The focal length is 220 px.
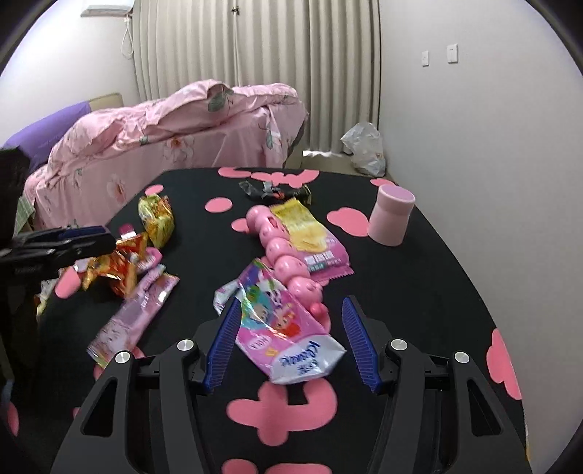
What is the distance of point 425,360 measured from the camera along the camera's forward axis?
0.203 feet

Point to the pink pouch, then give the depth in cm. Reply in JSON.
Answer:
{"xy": [281, 328], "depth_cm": 17.0}

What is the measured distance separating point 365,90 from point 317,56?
1.863ft

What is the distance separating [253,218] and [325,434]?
0.218m

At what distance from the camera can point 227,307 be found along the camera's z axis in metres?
0.105

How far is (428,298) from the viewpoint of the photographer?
20.3cm

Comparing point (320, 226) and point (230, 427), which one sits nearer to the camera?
point (230, 427)

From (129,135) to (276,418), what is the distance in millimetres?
779

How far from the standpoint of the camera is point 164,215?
0.250 meters

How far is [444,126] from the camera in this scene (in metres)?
0.735

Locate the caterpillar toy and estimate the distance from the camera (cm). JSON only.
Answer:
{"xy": [288, 255], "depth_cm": 20.7}

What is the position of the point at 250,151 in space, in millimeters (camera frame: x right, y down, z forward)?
(-106, -241, 535)

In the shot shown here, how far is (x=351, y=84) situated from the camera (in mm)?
1691

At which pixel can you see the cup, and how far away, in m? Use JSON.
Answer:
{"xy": [392, 215], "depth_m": 0.253}

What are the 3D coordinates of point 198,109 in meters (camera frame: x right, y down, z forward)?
(-0.213, -0.310, 0.414)

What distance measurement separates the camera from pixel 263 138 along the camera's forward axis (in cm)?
57.3

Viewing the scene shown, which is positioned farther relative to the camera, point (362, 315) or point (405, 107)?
point (405, 107)

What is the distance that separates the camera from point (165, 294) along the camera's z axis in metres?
0.184

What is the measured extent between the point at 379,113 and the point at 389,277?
215.9 cm

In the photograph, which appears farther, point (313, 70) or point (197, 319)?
point (313, 70)
